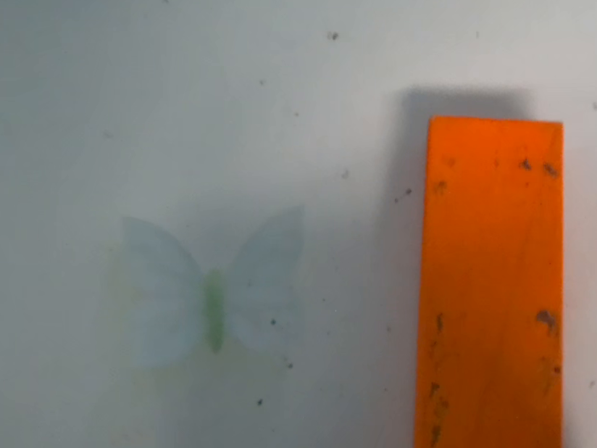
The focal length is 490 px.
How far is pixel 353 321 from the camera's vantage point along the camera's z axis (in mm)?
106

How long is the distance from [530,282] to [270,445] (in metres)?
0.062

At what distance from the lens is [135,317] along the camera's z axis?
0.388 feet

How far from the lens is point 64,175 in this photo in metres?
0.128

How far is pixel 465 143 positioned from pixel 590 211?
0.034 metres

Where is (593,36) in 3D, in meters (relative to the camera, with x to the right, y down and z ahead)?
(0.070, -0.042, 0.103)

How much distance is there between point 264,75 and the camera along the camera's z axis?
121 mm

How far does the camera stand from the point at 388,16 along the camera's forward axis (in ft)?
0.383

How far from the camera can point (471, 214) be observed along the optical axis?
0.091 m

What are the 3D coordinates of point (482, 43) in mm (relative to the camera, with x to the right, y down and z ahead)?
(43, -40, 110)

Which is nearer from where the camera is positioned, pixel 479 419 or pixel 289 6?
pixel 479 419

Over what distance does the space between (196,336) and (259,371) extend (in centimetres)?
1.5

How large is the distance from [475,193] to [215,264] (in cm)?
5.8

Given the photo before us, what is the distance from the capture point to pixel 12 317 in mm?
125

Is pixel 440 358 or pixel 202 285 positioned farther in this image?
pixel 202 285

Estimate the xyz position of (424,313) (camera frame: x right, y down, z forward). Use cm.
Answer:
(2.4, 1.6, 9.1)

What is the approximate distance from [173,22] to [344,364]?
85 millimetres

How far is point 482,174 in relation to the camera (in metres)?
0.092

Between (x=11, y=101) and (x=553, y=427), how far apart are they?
13.5cm

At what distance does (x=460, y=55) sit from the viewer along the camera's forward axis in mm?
111

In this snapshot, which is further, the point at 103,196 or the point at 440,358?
the point at 103,196
